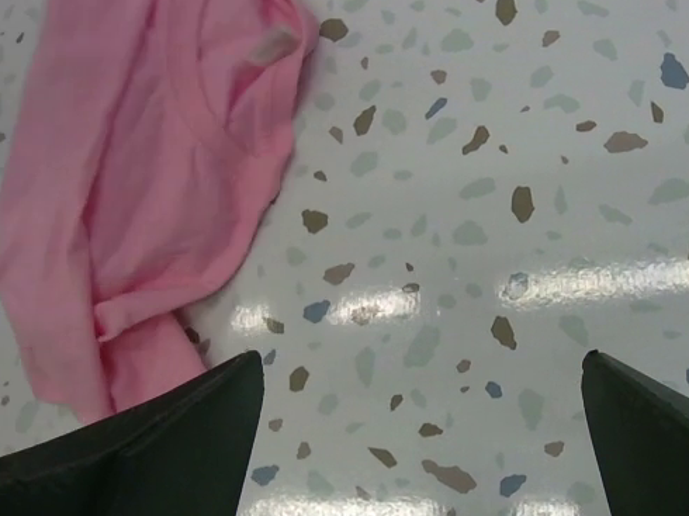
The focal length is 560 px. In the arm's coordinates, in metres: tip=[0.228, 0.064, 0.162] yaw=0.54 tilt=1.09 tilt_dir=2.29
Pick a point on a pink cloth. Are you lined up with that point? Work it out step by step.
Pink cloth: pixel (153, 144)
Spot straight below the gripper: (517, 382)
Gap right in the picture ≈ -0.202 m
Gap up in the picture ≈ 0.141 m
Picture right, in the arm's axes = (cos(yaw), sin(yaw)) = (cos(0.54), sin(0.54)) = (0.858, 0.514)
Picture up, in the arm's axes = (-sin(yaw), cos(yaw)) = (-0.514, 0.858)
Move = gap right × picture right + gap up × picture up = -0.202 × (0.858, 0.514) + 0.141 × (-0.514, 0.858) = (-0.246, 0.017) m
Target = tip + move = (0.228, 0.064) + (-0.246, 0.017) = (-0.018, 0.081) m
Distance to move = √((-0.246)² + 0.017²) = 0.247 m
Lined up (within 0.02 m)? 0.247 ≥ 0.02, so no
